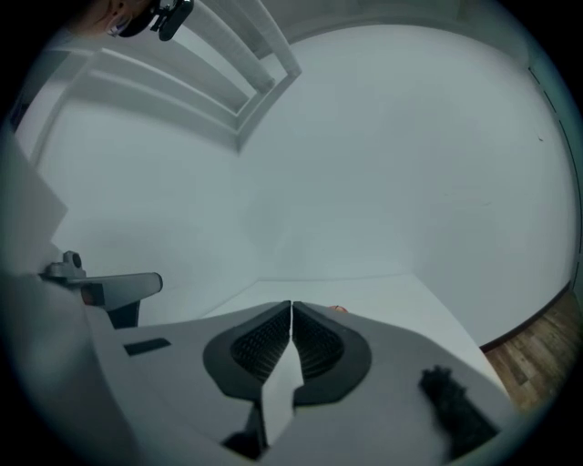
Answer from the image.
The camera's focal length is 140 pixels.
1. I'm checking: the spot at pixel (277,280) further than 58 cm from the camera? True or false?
True
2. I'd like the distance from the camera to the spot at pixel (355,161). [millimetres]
Maybe 537 mm.
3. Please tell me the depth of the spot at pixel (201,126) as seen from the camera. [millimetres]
Around 549 mm.
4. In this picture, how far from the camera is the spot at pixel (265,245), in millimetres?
Looks like 758 mm.
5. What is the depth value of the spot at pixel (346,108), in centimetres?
That's 51.6 cm.
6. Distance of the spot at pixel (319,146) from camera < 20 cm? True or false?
False
